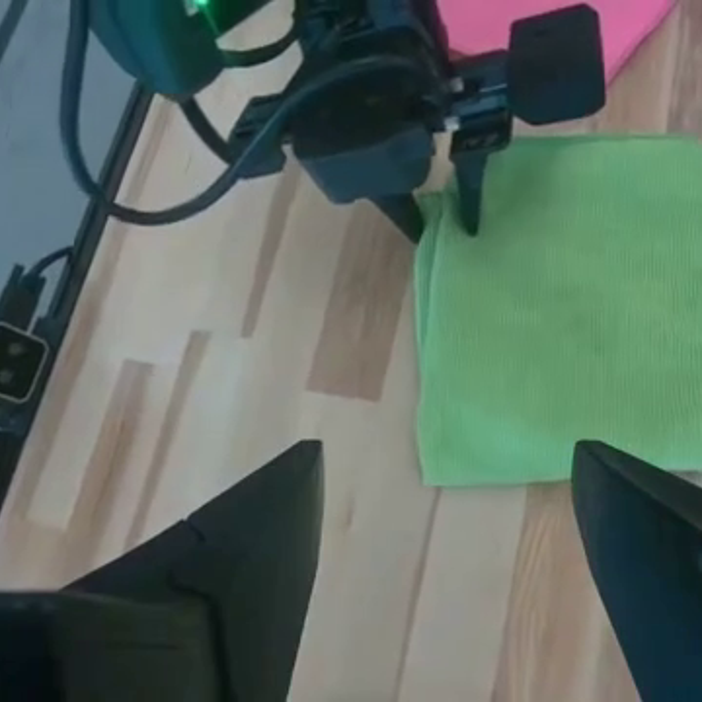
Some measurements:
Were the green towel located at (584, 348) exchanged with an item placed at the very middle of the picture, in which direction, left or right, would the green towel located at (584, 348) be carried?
left

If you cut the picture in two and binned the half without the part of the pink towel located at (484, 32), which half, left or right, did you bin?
left

